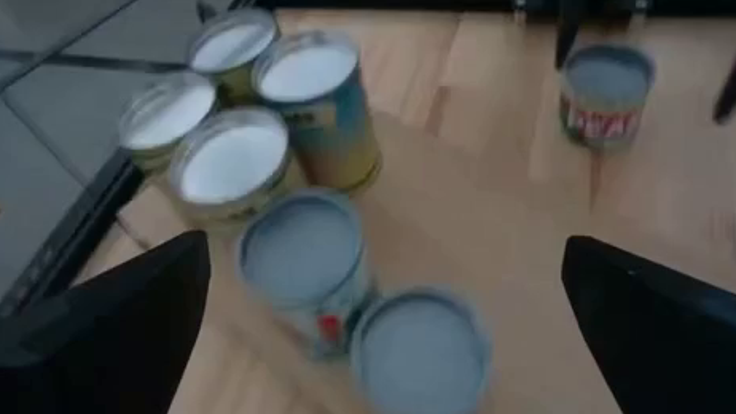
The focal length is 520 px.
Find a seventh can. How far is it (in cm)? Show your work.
Position in the image: (606, 96)
Edge pixels: (606, 43), (606, 147)
Size in the image = 147 − 43 = 104 px
Actual size ≈ 7.9 cm
Distance from the camera = focal length × actual size ÷ size in the image = 520 × 7.9 ÷ 104 = 39.5 cm
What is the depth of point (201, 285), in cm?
9.9
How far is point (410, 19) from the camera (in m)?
0.576
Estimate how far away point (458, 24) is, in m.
0.555
